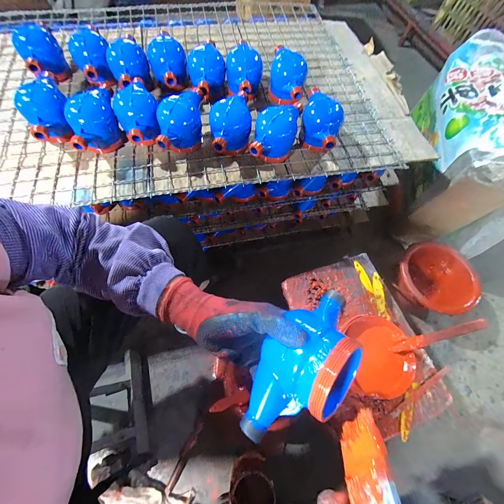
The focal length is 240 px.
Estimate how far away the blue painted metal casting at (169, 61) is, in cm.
58.7
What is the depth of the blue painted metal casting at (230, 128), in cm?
49.3
